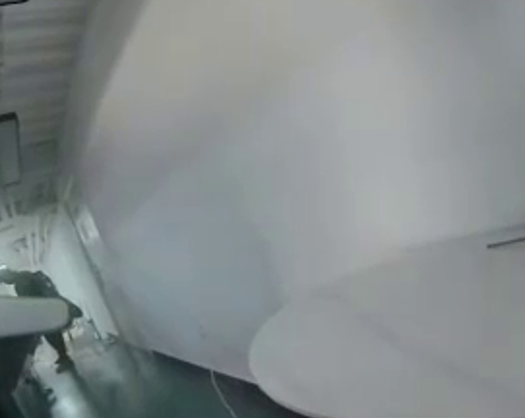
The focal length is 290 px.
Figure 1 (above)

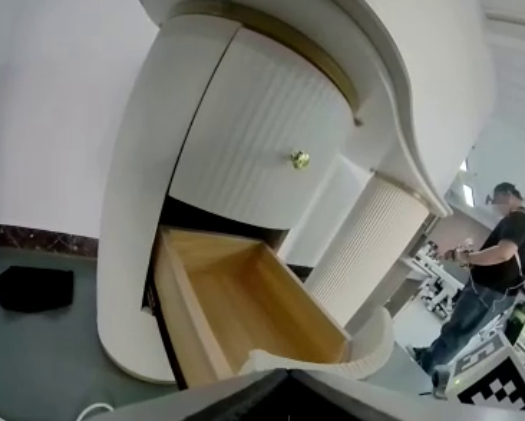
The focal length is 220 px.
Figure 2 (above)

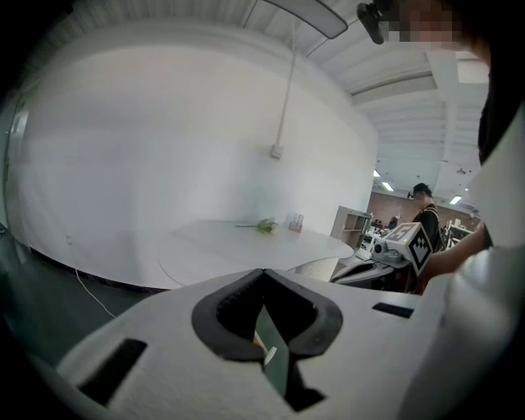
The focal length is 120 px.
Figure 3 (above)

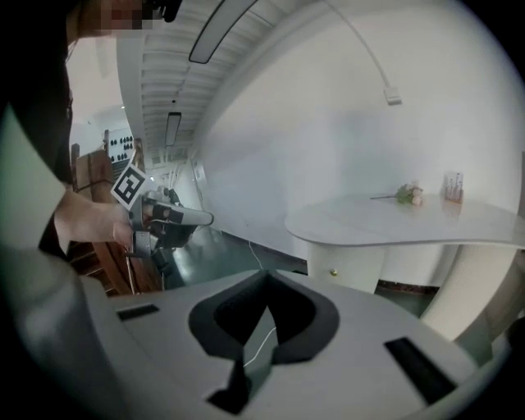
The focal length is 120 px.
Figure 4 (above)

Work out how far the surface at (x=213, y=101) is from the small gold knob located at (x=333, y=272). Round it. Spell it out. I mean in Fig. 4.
Two hundred fifty-three centimetres
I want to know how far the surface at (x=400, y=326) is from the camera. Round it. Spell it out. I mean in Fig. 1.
Forty-one centimetres
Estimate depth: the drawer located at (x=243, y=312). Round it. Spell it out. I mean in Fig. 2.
Thirty-seven centimetres
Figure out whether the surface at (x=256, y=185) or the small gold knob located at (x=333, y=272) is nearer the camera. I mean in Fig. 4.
The small gold knob located at (x=333, y=272)
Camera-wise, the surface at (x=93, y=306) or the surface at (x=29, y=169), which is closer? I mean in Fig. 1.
The surface at (x=29, y=169)
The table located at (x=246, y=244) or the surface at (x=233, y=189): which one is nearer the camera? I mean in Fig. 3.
The table located at (x=246, y=244)
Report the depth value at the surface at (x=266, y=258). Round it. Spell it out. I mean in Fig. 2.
Forty-four centimetres
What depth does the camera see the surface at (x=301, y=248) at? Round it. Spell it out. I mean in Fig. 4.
One hundred eighteen centimetres
